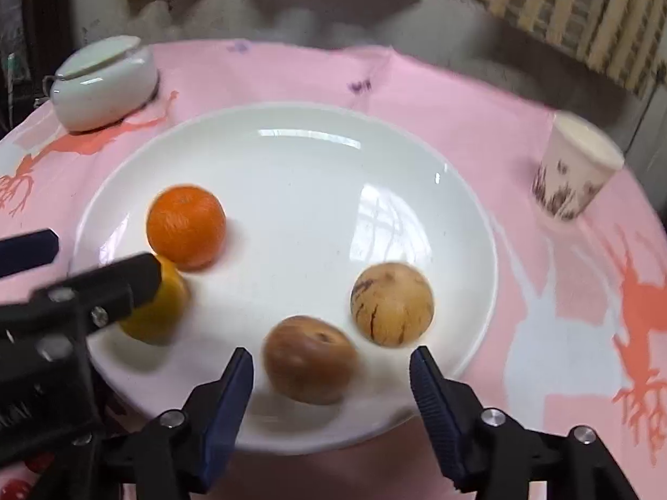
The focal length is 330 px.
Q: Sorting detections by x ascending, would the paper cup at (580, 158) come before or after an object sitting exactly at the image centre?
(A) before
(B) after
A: (B)
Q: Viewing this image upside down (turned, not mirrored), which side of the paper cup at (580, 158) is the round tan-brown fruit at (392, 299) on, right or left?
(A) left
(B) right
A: (B)
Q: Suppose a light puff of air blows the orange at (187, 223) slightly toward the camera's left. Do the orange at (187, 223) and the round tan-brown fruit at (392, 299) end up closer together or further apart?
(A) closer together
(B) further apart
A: (B)
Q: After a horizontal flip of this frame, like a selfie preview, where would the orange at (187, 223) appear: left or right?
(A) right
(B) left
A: (A)
